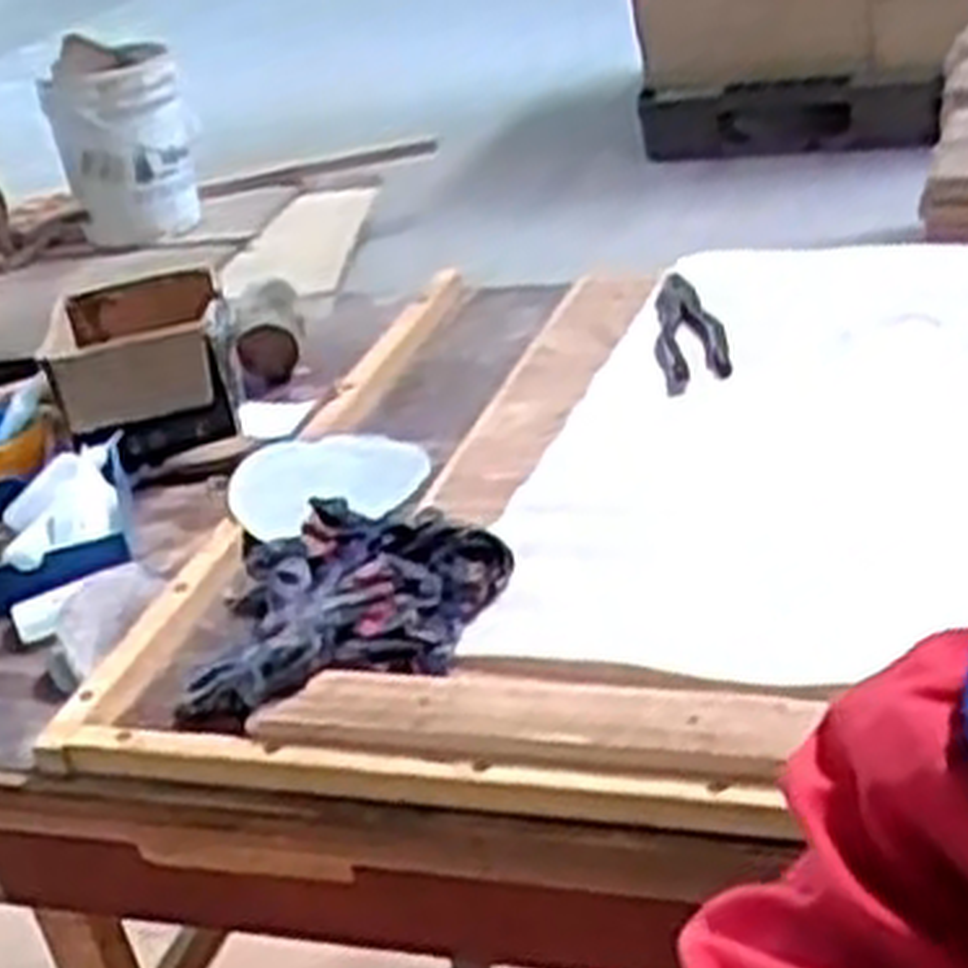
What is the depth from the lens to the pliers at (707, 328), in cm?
128.8
